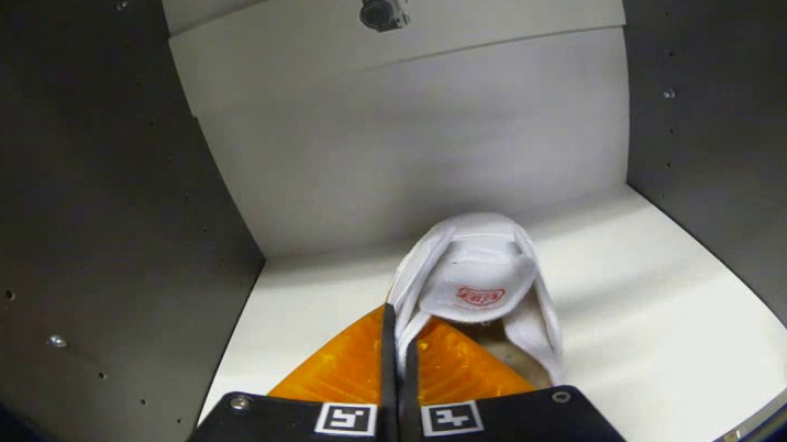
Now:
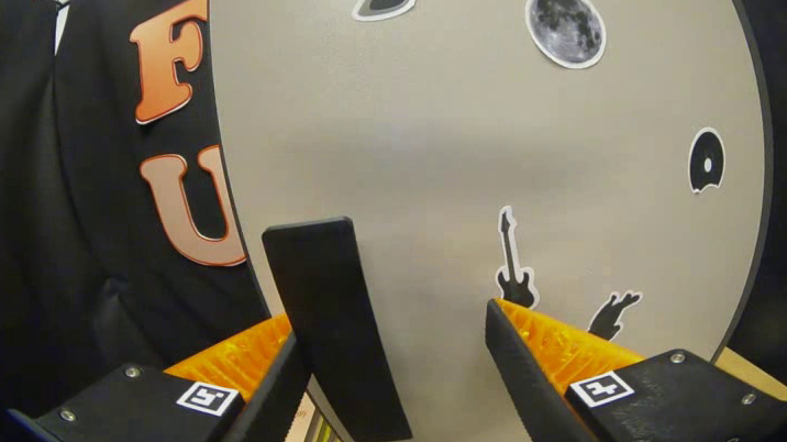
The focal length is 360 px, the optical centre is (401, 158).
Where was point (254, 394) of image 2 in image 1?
on the gripper
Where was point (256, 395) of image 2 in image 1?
on the gripper
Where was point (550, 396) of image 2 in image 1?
on the gripper
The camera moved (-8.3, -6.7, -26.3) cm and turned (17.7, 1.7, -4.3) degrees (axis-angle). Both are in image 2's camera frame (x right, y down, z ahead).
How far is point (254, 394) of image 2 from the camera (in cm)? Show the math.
Same point in image 1: it moves with the camera, so can't triangulate
Depth by eye ≈ 7.5 cm
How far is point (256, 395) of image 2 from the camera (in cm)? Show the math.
Same point in image 1: it moves with the camera, so can't triangulate
Depth by eye ≈ 7.5 cm
